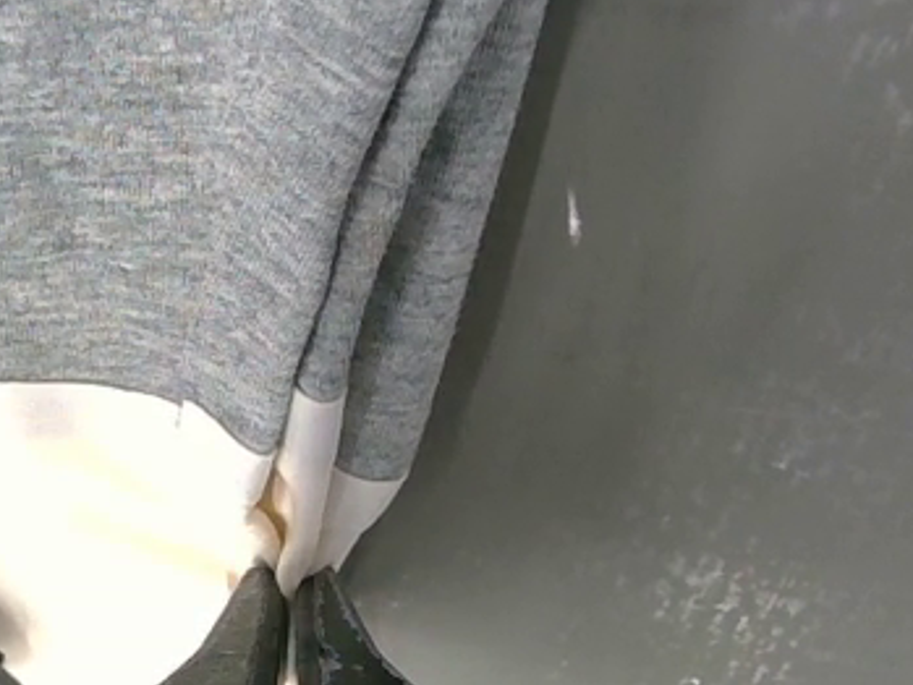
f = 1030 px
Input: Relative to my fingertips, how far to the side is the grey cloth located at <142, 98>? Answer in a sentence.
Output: Laterally, the grey cloth located at <142, 98> lies away from the gripper tips by 0.014 meters left.
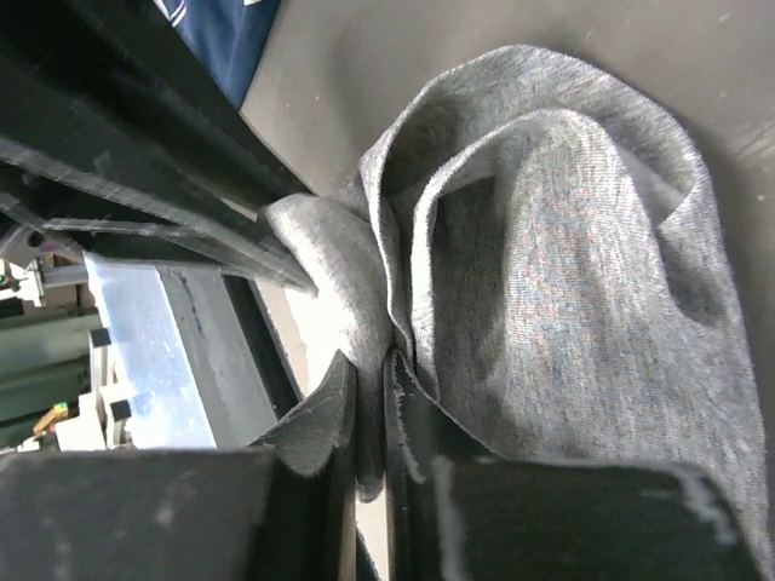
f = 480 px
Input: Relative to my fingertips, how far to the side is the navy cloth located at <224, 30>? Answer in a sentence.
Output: Laterally, the navy cloth located at <224, 30> lies away from the gripper tips by 0.070 meters left.
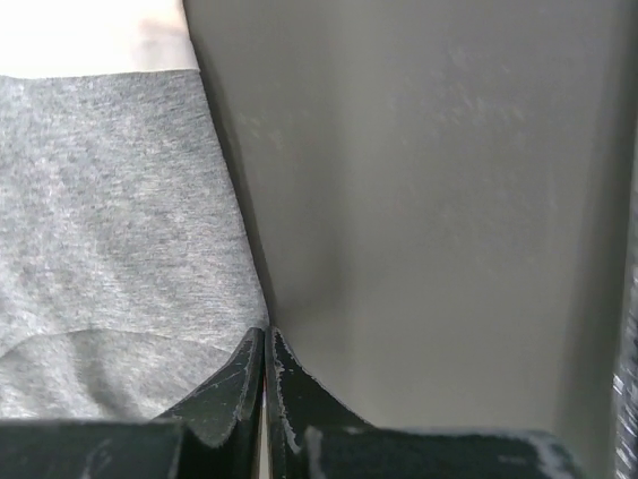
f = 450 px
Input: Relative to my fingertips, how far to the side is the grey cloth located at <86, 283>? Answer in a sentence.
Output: Laterally, the grey cloth located at <86, 283> lies away from the gripper tips by 0.060 meters left.
